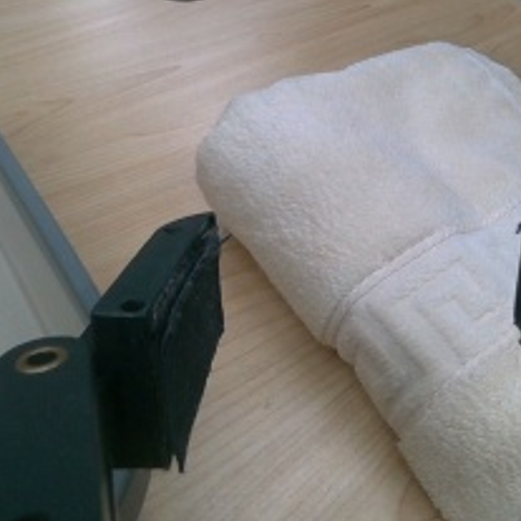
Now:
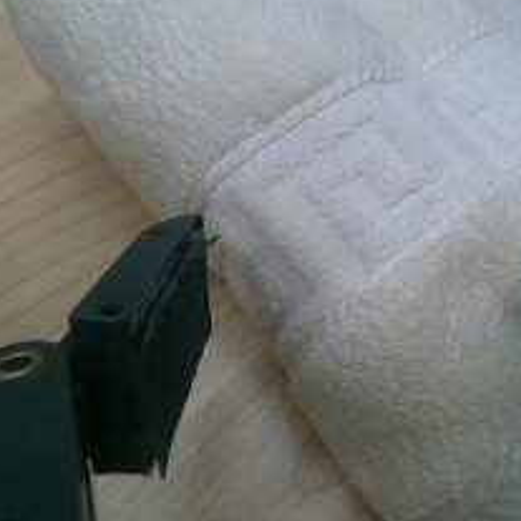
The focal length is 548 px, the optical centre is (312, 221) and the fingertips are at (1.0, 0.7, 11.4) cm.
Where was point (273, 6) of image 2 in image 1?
[391, 179]
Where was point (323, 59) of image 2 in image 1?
[426, 217]
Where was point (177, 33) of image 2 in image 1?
[330, 197]
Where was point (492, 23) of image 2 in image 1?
out of view
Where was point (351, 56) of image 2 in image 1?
[443, 215]
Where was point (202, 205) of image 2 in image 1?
[346, 312]
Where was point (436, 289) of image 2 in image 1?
[509, 376]
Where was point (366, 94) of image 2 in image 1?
[454, 242]
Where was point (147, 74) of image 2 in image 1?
[309, 222]
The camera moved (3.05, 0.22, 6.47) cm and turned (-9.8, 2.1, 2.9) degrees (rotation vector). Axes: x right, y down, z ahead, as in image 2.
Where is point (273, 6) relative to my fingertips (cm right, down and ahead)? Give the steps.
Match in image 1: (391, 179)
Lens distortion: small
Without the rotation = (391, 179) rotated by (9.8, -2.1, -2.9) degrees = (368, 79)
Shift in x = 368 - 273 = 95 px
Pixels from centre = 368 - 312 = 56 px
Depth = (focal length * move right - pixels from centre * move ahead) / shift = (548 * 3.05 - 56 * 6.47) / 95 = (1671.4 - 362.32) / 95 = 1309.08 / 95 = 13.8 cm
Right of the camera = (x - centre x) * depth / focal length = (273 - 312) * 13.8 / 548 = -1.0 cm
Down from the camera = (y - centre y) * depth / focal length = (6 - 221) * 13.8 / 548 = -5.4 cm
Offset = (right, down, depth) - fingertips = (-1.0, -5.4, 13.8) - (1.0, 0.7, 11.4) = (-2.0, -6.1, 2.4) cm
Would closing now pinch that exact spot? no
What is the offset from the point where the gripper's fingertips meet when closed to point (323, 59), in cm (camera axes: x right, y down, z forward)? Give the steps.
Match in image 1: (426, 217)
Lens distortion: small
Without the rotation = (426, 217) rotated by (9.8, -2.1, -2.9) degrees = (404, 117)
Shift in x = 404 - 323 = 81 px
Pixels from centre = 404 - 312 = 92 px
Depth = (focal length * move right - pixels from centre * move ahead) / shift = (548 * 3.05 - 92 * 6.47) / 81 = (1671.4 - 595.24) / 81 = 1076.16 / 81 = 13.3 cm
Right of the camera = (x - centre x) * depth / focal length = (323 - 312) * 13.3 / 548 = 0.3 cm
Down from the camera = (y - centre y) * depth / focal length = (59 - 221) * 13.3 / 548 = -3.9 cm
Offset = (right, down, depth) - fingertips = (0.3, -3.9, 13.3) - (1.0, 0.7, 11.4) = (-0.7, -4.6, 1.9) cm
Would closing now pinch that exact spot? no
